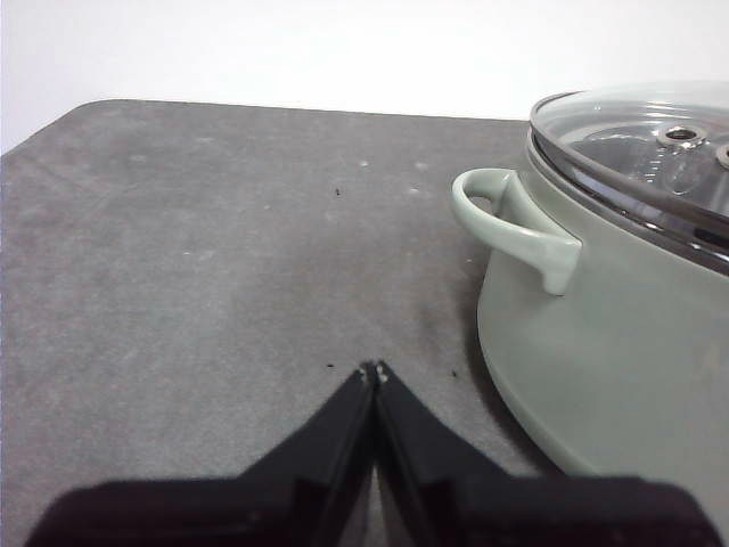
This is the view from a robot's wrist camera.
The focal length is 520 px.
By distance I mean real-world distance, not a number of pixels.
(1) For the log: distance between point 240,272 and point 243,188? Reply in plain English.
Solution: From point 240,272 to point 243,188 it is 15.2 cm.
(2) Is point 571,350 more remote from the camera than point 240,272?
Solution: No.
(3) Give me the range from the camera to point 563,311. Reply in plain English.
Solution: Point 563,311 has a depth from the camera of 20.9 cm.
